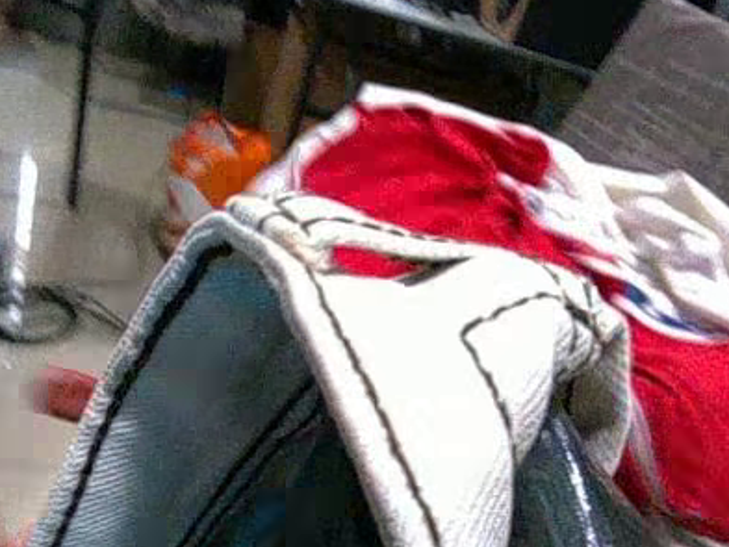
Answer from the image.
[INFO] pixel (646, 316) z-depth: 19 in
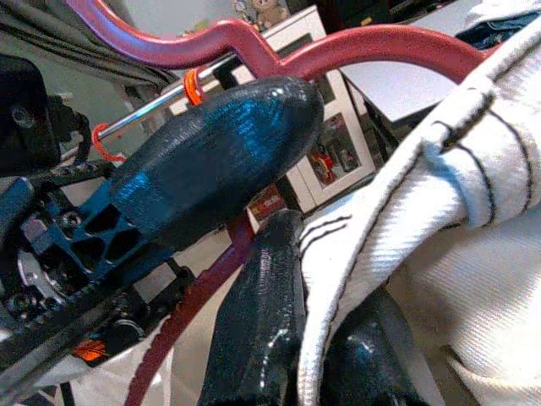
[INFO] pixel (257, 252) z-depth: 3 in
